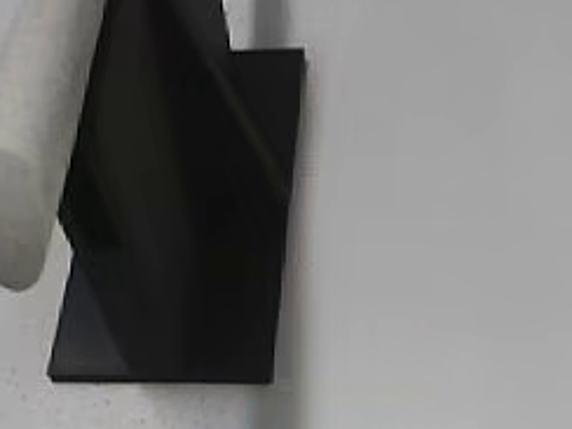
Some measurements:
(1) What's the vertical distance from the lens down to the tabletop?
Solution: About 33.0 centimeters.
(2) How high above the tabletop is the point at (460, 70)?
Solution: About 0.0 centimeters.
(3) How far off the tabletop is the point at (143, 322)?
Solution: About 3.4 centimeters.
